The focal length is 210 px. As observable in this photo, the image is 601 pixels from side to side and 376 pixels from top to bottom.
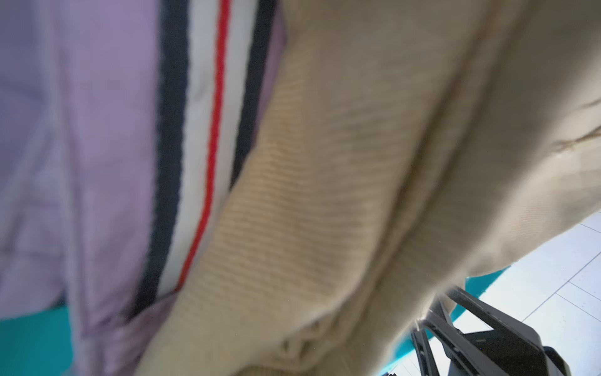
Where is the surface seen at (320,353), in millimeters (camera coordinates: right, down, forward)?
(9, 59, 81)

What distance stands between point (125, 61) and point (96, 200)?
0.03 m

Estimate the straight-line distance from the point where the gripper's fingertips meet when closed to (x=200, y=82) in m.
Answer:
0.09

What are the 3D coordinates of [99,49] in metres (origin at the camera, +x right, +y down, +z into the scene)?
(-0.041, -0.027, 0.043)

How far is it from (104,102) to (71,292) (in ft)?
0.16

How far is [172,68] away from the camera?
1.96 inches

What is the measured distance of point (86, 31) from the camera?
0.04m

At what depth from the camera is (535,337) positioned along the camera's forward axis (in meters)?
0.16

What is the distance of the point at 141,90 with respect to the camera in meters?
0.05

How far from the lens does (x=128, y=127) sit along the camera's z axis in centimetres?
4.9

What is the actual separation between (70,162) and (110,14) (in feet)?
0.10

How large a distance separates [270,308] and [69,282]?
5.6 cm

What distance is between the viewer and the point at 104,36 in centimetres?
4.3

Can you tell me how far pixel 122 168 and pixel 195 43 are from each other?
3.3 cm

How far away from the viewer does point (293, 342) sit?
0.07 metres

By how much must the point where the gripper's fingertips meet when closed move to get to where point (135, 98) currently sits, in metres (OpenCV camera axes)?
(-0.037, -0.070, -0.047)

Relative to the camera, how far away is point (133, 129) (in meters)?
0.05

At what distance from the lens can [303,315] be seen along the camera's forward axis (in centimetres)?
7.1

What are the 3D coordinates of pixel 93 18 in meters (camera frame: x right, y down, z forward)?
(-0.040, -0.032, 0.041)
